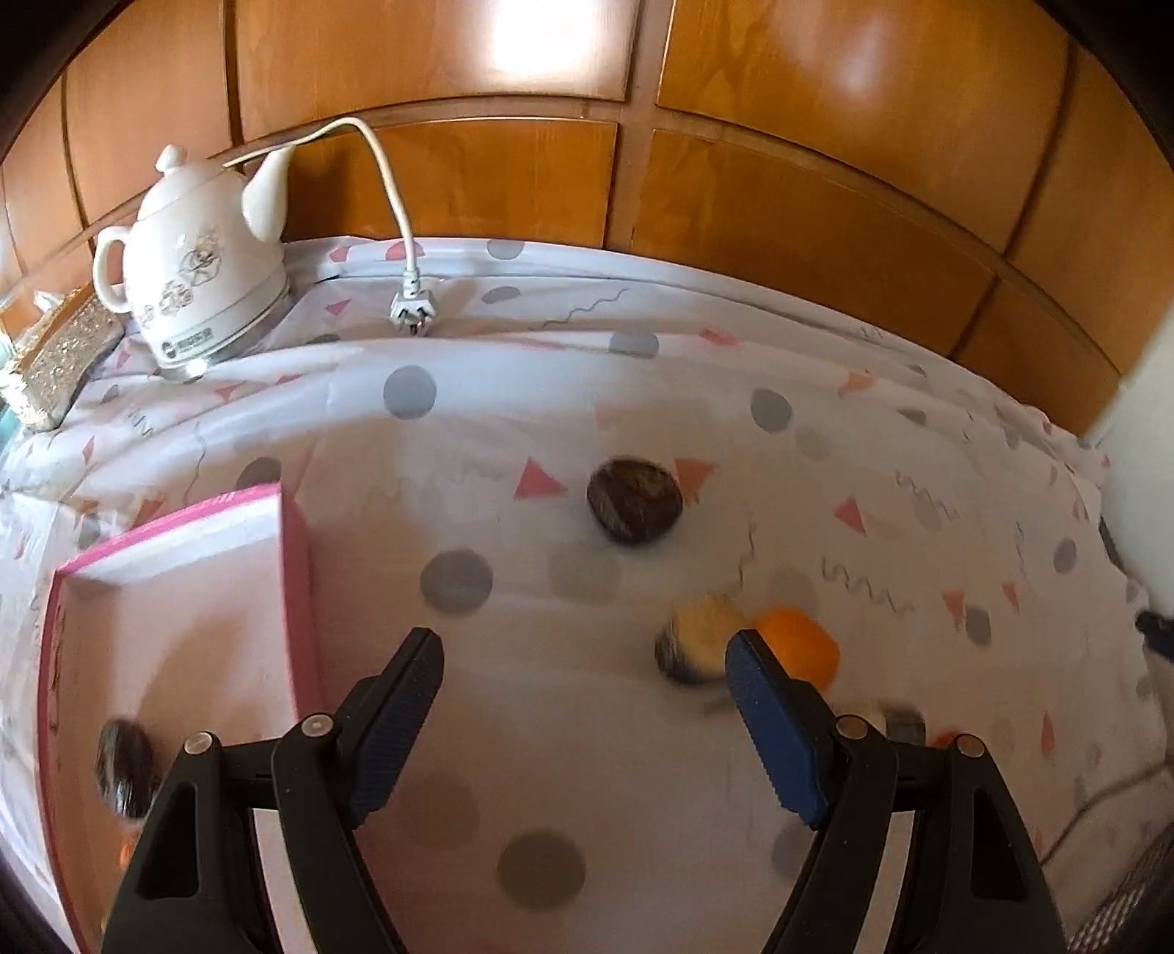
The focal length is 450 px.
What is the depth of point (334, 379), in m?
0.22
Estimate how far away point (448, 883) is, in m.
0.11
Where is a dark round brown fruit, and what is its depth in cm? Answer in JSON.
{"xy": [633, 498], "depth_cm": 19.4}
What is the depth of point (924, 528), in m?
0.24
